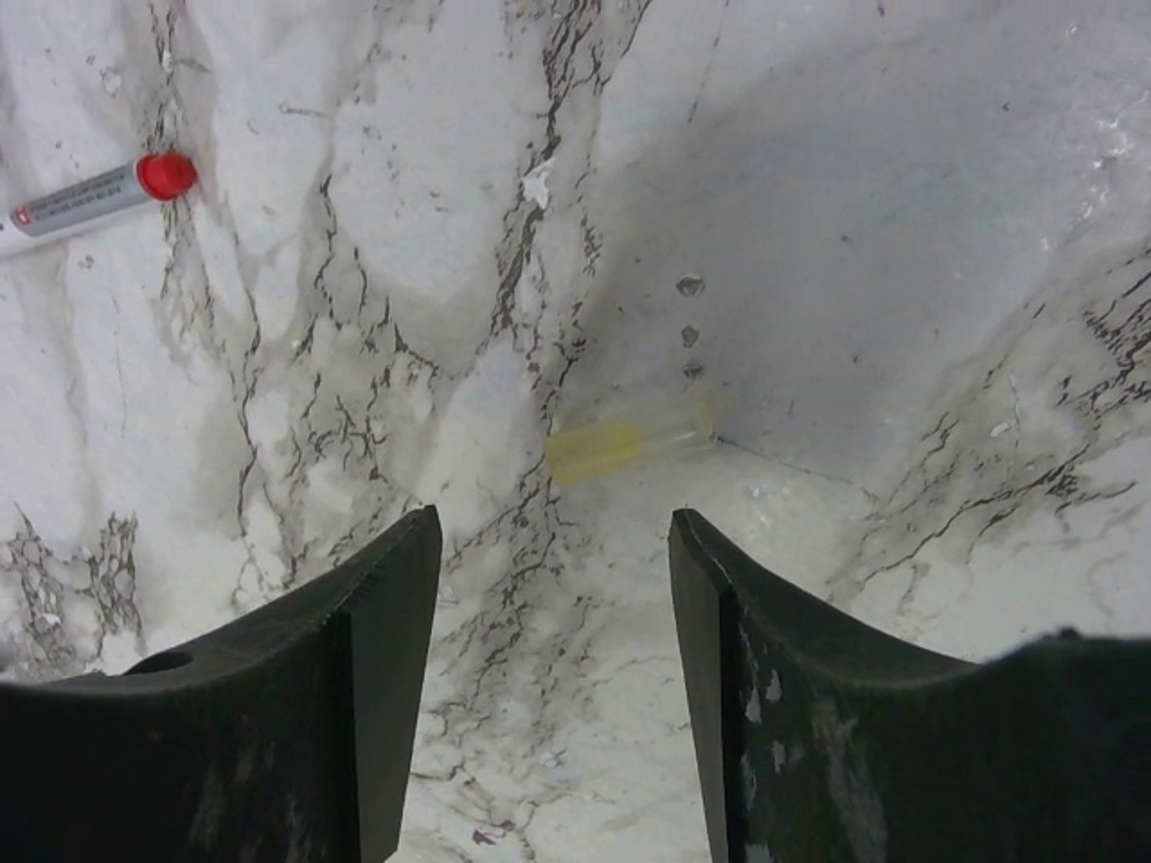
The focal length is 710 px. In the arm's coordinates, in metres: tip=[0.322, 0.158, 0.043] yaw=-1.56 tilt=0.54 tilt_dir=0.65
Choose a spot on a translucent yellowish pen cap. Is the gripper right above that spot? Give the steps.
Translucent yellowish pen cap: pixel (657, 423)
Going straight down, the gripper lands at: (595, 470)
Error right in the picture ~ 0.015 m
Error up in the picture ~ 0.014 m
Picture right, in the arm's axes = (cos(yaw), sin(yaw)) = (cos(-1.56), sin(-1.56)) = (0.011, -1.000)
Picture up, in the arm's axes = (-sin(yaw), cos(yaw)) = (1.000, 0.011)
Move = error right * picture right + error up * picture up = 0.015 * (0.011, -1.000) + 0.014 * (1.000, 0.011) = (0.014, -0.015) m
New position = tip + move = (0.322, 0.158) + (0.014, -0.015) = (0.336, 0.143) m
Distance to move = sqrt(0.014**2 + (-0.015)**2) = 0.021 m
Lined up (within 0.02 m)? 0.021 >= 0.02, so no
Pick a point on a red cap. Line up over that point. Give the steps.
Red cap: pixel (166, 175)
Going straight down, the gripper lands at: (595, 470)
Error right in the picture ~ -0.100 m
Error up in the picture ~ 0.068 m
Picture right, in the arm's axes = (cos(yaw), sin(yaw)) = (cos(-1.56), sin(-1.56)) = (0.011, -1.000)
Picture up, in the arm's axes = (-sin(yaw), cos(yaw)) = (1.000, 0.011)
Move = error right * picture right + error up * picture up = -0.100 * (0.011, -1.000) + 0.068 * (1.000, 0.011) = (0.067, 0.101) m
New position = tip + move = (0.322, 0.158) + (0.067, 0.101) = (0.389, 0.259) m
Distance to move = sqrt(0.067**2 + 0.101**2) = 0.121 m
Lined up already (within 0.02 m)? 0.121 >= 0.02, so no
